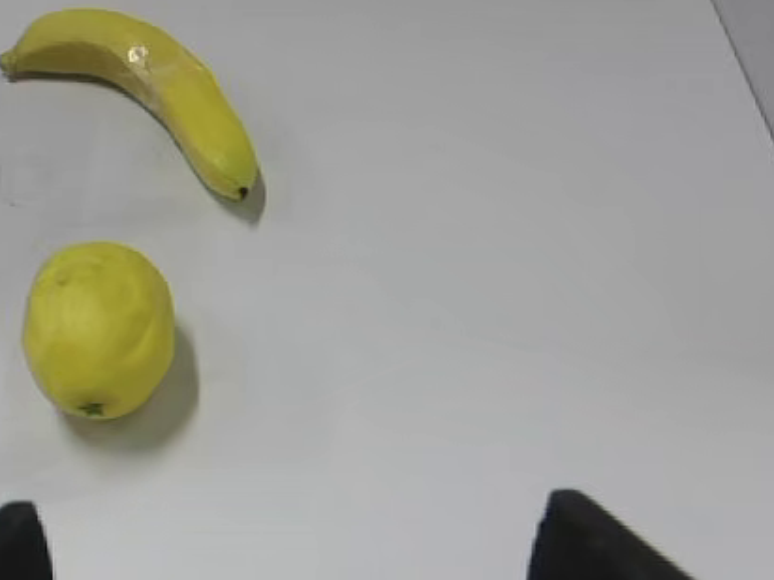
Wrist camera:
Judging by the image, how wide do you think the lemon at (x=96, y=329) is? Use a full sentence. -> Width-wise, the lemon at (x=96, y=329) comes in at 6.0 centimeters.
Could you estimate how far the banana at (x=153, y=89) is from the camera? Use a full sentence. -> Looking through the camera, the banana at (x=153, y=89) is about 49.6 centimeters away.
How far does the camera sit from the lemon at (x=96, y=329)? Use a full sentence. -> From the viewpoint of this photo, the lemon at (x=96, y=329) is 36.0 centimeters away.
